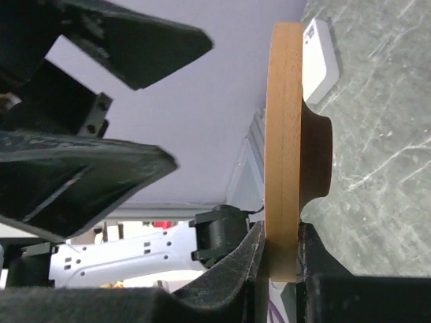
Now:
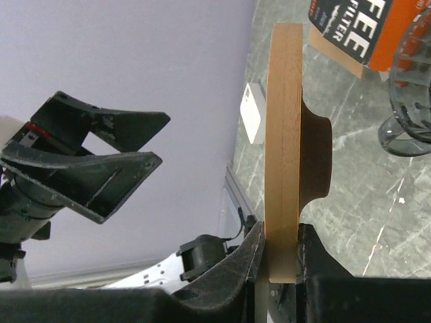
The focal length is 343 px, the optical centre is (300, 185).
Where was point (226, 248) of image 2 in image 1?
[249, 225]
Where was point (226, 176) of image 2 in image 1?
[251, 125]
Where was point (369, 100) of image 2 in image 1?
out of view
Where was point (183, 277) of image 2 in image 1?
[194, 256]
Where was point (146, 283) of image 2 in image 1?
[147, 253]
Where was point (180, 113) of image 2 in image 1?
[213, 38]
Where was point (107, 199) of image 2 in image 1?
moved
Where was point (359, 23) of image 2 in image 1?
out of view
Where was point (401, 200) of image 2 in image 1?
out of view
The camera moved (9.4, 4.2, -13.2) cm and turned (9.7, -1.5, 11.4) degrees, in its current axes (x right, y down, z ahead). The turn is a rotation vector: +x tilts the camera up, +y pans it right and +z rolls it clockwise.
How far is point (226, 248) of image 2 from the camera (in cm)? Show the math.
Same point in image 1: (249, 225)
Lens distortion: small
Corrected for the turn = (249, 225) rotated by (-9.7, 1.5, -11.4) degrees = (271, 294)
Parallax in y = 294 − 248 = 46 px
Pixels from centre = 294 − 185 = 109 px
Depth = (focal length × move down − pixels from centre × move ahead) / parallax = (343 × 4.2 − 109 × (-13.2)) / 46 = (1440.6 − (-1438.8)) / 46 = 2879.4 / 46 = 62.6 cm
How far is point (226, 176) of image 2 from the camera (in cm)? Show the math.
Same point in image 1: (251, 125)
Lens distortion: small
Corrected for the turn = (251, 125) rotated by (-9.7, 1.5, -11.4) degrees = (256, 193)
Parallax in x = 256 − 226 = 30 px
Pixels from centre = 256 − 300 = -44 px
Depth = (focal length × move right − pixels from centre × move ahead) / parallax = (343 × 9.4 − (-44) × (-13.2)) / 30 = (3224.2 − 580.8) / 30 = 2643.4 / 30 = 88.1 cm
